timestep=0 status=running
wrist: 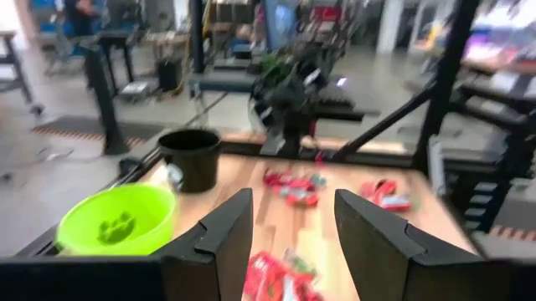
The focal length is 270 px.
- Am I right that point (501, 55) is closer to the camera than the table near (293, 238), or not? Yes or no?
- No.
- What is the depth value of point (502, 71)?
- Approx. 5.6 ft.
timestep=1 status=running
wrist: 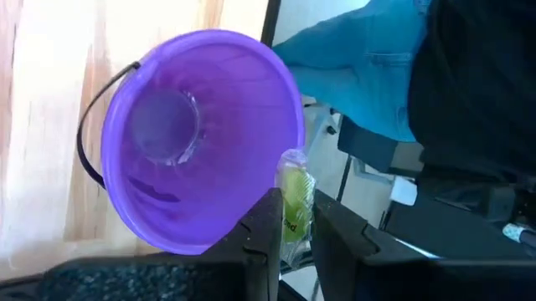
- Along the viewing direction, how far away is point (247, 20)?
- Approx. 1.1 ft.
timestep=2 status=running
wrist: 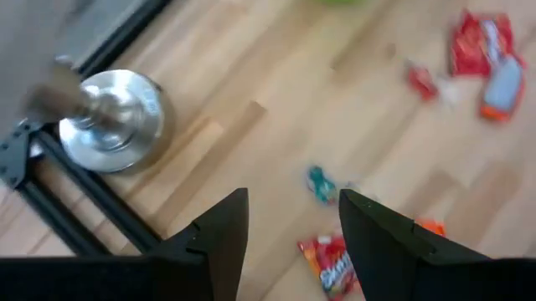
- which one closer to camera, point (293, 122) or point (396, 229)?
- Point (396, 229).
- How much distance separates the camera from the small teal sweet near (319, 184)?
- Approx. 1.1 ft.
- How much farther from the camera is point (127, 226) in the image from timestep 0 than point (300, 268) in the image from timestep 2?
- 0.5 ft.
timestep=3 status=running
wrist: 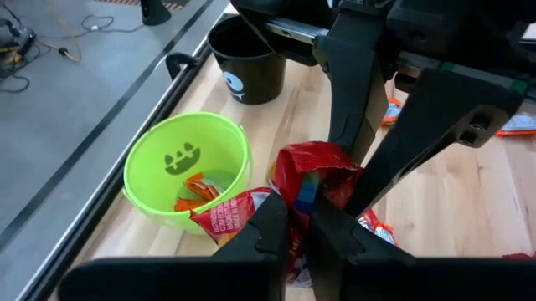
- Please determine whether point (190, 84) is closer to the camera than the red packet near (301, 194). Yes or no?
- No.
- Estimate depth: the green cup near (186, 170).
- Approx. 1.4 ft.
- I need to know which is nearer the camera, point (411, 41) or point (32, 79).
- Point (411, 41).
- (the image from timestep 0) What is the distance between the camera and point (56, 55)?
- Approx. 17.0 ft.
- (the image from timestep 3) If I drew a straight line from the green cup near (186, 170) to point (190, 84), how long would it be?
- Approx. 0.8 ft.
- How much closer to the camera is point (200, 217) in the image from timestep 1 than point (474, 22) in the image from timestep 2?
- 0.3 ft.
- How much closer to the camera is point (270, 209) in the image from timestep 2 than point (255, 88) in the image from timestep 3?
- 0.5 ft.
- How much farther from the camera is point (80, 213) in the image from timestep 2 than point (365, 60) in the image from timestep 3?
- 0.8 ft.
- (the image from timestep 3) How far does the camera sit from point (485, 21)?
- Approx. 0.3 ft.
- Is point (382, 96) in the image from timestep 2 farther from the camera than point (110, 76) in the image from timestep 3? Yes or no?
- No.
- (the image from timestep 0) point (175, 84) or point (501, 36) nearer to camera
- Point (501, 36).
